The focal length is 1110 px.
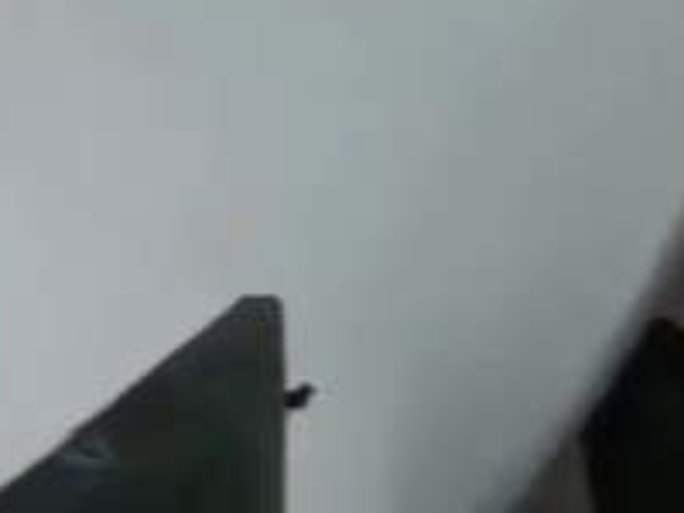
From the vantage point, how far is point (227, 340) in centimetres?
9.0

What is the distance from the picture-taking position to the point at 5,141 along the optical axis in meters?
0.208

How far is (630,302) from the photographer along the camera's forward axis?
0.095 meters

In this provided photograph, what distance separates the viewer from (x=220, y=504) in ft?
0.236

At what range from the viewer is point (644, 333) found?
3.76 inches

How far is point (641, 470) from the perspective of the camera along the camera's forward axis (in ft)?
0.319

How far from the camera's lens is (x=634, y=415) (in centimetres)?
9.5
